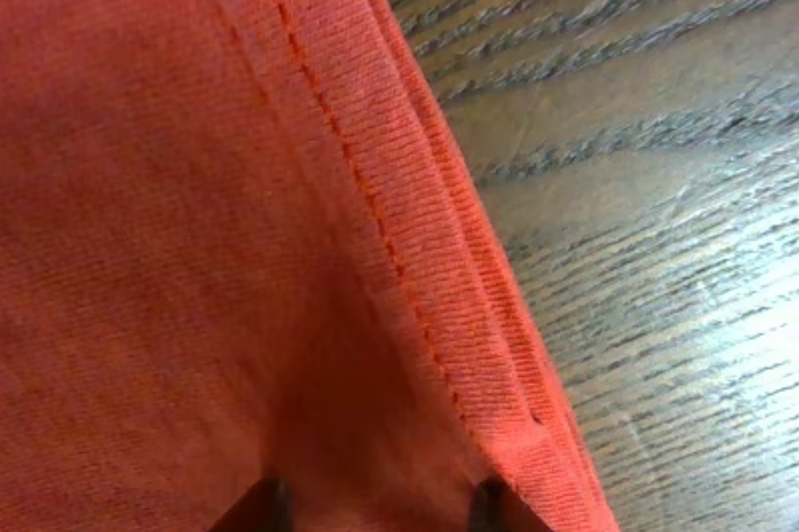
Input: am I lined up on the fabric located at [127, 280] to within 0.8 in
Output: no
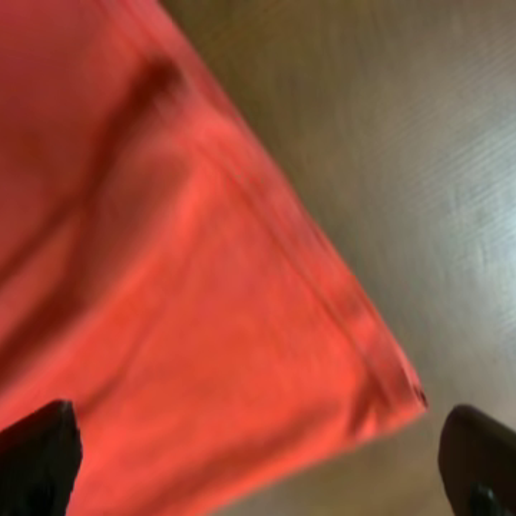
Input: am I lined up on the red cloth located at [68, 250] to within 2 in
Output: no
